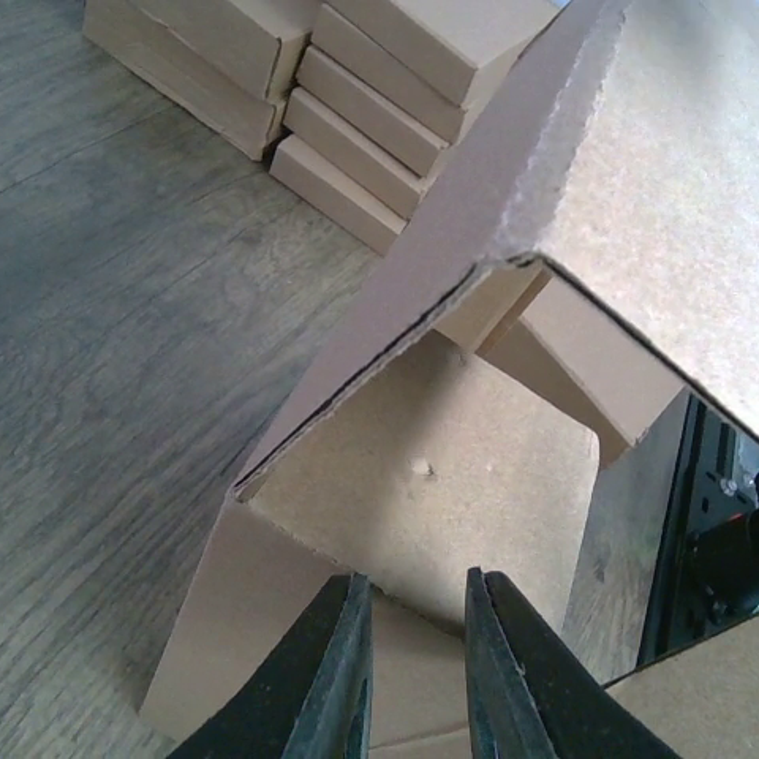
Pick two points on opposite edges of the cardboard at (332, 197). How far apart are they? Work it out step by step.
Actual size ≈ 3.4 cm
Edges: (323, 210), (348, 178)
Apparent size = √((348 − 323)² + (210 − 178)²) = 41 px
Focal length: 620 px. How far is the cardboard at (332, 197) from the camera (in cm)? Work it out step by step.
Distance = focal length × actual size / apparent size = 620 × 3.4 / 41 = 51.4 cm
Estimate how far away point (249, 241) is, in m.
0.475
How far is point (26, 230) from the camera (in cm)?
39.7
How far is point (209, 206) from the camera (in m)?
0.476
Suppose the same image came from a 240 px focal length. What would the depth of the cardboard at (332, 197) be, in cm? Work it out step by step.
Distance = focal length × actual size / apparent size = 240 × 3.4 / 41 = 19.9 cm
